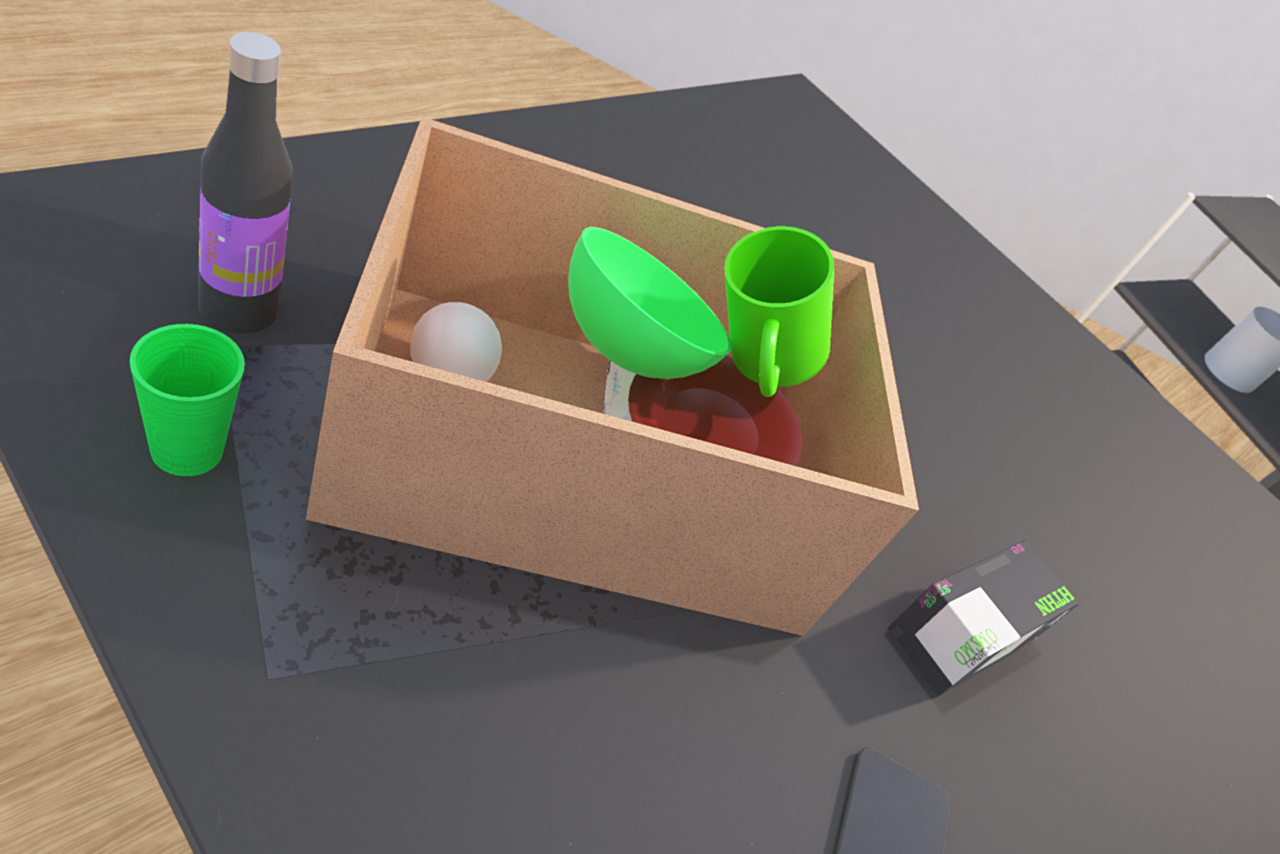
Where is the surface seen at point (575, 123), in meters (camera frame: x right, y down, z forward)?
(-0.074, -0.347, 1.133)

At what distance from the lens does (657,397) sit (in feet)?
2.512

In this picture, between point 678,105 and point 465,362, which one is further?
point 678,105

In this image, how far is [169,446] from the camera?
65.0 cm

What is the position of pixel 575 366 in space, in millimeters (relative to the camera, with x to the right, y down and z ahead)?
(-57, -53, 872)

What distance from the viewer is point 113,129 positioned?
220.7 centimetres

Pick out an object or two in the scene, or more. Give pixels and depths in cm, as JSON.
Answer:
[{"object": "box", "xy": [981, 616], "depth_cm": 74.9}, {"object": "bowl", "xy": [628, 322], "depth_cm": 67.9}]

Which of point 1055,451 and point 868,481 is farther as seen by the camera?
point 1055,451

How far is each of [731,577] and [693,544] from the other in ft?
0.157

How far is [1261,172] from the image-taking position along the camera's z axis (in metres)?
2.699

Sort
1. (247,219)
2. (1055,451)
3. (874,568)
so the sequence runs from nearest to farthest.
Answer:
(247,219), (874,568), (1055,451)

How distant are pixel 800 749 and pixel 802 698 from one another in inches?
1.60

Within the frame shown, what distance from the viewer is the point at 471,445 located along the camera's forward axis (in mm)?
623

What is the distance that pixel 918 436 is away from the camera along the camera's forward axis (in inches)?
38.41

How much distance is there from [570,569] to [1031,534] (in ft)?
1.556

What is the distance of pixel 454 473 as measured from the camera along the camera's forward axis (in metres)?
0.644

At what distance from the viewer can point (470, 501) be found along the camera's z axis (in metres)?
0.665

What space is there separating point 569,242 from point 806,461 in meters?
0.268
